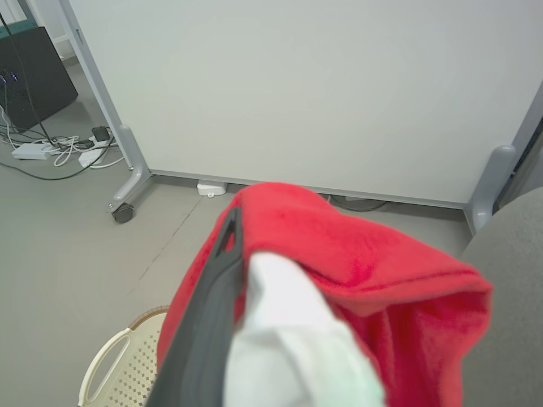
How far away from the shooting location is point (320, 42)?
0.52m

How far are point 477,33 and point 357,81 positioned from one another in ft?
0.64

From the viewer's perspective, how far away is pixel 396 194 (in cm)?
70.1

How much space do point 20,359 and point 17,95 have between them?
1445 mm

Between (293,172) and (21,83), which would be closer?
(293,172)

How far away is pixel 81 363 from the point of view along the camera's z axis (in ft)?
1.72

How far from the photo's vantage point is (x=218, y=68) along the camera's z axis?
598 millimetres

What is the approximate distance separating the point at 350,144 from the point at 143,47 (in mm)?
529

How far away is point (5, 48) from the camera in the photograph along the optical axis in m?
1.21

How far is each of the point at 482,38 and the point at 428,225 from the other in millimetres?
433

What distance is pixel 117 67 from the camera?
0.66m

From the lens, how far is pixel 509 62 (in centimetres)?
46.1

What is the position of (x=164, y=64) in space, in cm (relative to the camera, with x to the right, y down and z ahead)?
(-25.2, -32.9, 62.4)

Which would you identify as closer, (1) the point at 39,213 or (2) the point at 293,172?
(2) the point at 293,172

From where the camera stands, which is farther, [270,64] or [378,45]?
[270,64]

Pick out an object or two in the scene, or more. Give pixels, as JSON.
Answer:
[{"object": "clothing", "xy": [355, 254]}]

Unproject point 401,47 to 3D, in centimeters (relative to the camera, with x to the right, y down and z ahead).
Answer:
(22.8, -27.4, 48.8)

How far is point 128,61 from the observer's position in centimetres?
64.4
